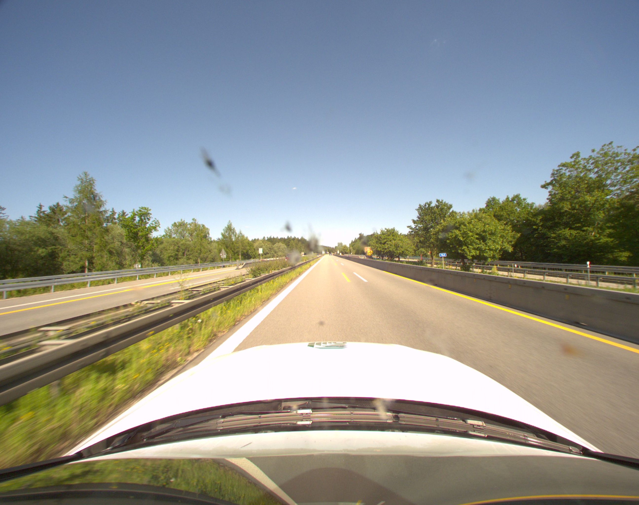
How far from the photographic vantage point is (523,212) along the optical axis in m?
38.6

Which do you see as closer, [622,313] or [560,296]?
[622,313]

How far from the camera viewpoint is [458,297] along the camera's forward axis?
7.59m

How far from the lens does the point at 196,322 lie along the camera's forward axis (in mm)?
4786

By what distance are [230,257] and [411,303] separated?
192 ft

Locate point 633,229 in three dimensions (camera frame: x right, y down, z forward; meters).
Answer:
(30.08, -2.03, 23.20)

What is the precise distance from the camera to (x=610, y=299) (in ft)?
13.9

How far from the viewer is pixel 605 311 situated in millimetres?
4278

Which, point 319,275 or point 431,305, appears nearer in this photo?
point 431,305

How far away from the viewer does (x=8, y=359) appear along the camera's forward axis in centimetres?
216

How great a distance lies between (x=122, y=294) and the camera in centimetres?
1217

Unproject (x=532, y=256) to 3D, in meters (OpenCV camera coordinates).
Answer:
(30.85, 0.79, 35.32)

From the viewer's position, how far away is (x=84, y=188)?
71.1 ft

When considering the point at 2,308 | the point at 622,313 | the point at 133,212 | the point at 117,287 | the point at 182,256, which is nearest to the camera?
the point at 622,313

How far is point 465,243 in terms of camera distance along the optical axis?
1954 cm

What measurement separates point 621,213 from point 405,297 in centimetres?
3230

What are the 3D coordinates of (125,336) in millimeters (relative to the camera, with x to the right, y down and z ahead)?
(-2437, 1038, 2928)

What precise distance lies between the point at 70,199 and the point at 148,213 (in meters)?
7.22

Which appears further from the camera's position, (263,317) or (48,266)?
(48,266)

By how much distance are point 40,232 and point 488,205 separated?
2716 inches

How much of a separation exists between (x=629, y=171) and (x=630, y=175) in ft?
3.56

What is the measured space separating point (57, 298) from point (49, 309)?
3.57m

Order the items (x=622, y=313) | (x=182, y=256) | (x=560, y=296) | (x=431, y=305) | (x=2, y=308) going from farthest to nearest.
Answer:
(x=182, y=256)
(x=2, y=308)
(x=431, y=305)
(x=560, y=296)
(x=622, y=313)
